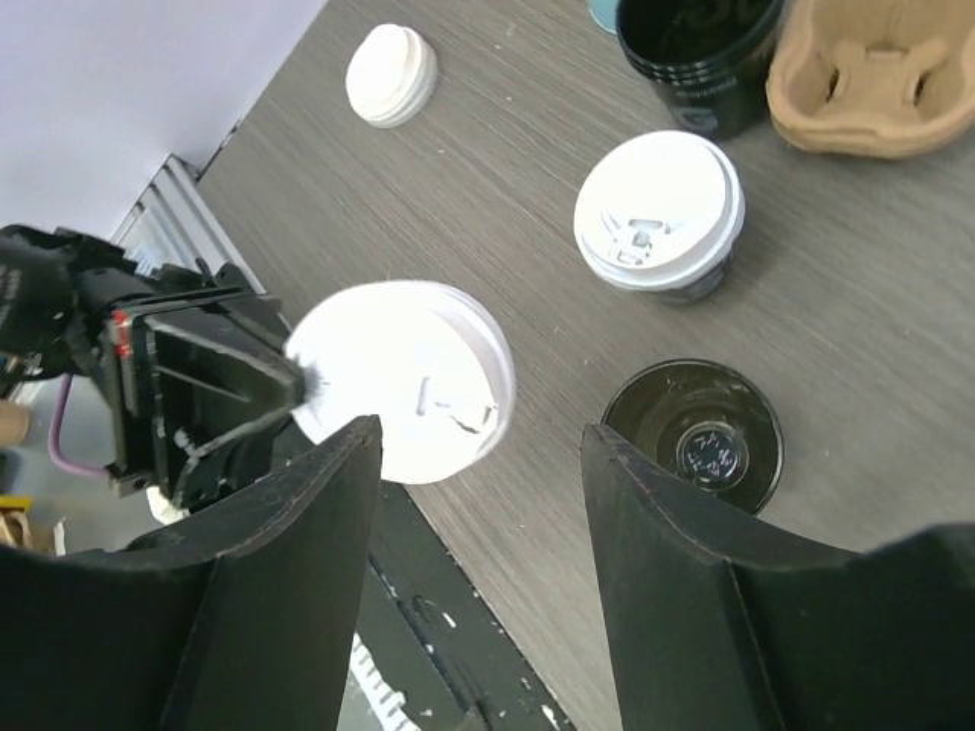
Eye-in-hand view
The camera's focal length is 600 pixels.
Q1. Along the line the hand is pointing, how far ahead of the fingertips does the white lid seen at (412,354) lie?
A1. 0.066 metres.

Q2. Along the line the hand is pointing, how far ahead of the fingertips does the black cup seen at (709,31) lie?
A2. 0.336 metres.

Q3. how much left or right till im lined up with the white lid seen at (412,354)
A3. 0.027 metres to the left.

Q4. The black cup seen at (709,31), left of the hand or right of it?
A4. Right.

